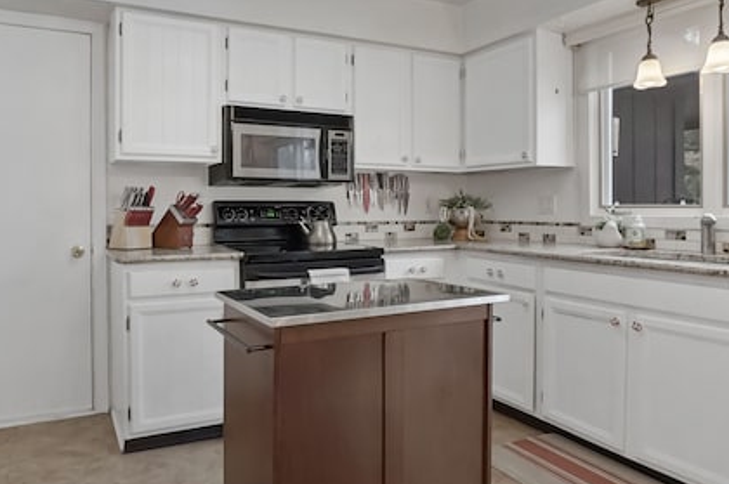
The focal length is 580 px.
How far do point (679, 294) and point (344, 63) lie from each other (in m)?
2.18

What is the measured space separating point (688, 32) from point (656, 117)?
467 millimetres

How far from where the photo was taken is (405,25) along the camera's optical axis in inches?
145

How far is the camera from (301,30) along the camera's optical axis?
331 centimetres

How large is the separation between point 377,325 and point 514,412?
6.71 ft

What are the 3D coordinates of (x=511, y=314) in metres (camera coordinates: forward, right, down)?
(3.23, 0.78, 0.39)

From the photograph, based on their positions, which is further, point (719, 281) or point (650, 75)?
point (650, 75)

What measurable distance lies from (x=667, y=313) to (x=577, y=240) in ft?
4.01

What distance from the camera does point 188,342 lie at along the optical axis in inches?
111

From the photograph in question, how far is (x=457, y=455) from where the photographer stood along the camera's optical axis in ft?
5.76

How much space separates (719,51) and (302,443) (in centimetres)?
237

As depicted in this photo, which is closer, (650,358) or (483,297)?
(483,297)

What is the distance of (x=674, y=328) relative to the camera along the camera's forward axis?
2.42 m

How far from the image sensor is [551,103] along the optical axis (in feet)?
11.5

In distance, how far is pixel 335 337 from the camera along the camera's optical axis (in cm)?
152

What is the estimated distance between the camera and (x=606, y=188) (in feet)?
11.7

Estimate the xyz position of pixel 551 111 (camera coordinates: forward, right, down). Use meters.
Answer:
(3.50, 1.10, -0.78)

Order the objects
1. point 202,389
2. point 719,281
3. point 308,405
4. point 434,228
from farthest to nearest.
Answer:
point 434,228 → point 202,389 → point 719,281 → point 308,405

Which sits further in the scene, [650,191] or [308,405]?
[650,191]

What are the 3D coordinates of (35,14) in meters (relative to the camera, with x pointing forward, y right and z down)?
(2.91, -1.78, -1.23)

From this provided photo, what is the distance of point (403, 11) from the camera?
12.0ft

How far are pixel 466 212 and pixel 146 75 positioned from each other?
224 centimetres

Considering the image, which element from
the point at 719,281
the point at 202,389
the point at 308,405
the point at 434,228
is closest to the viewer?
the point at 308,405
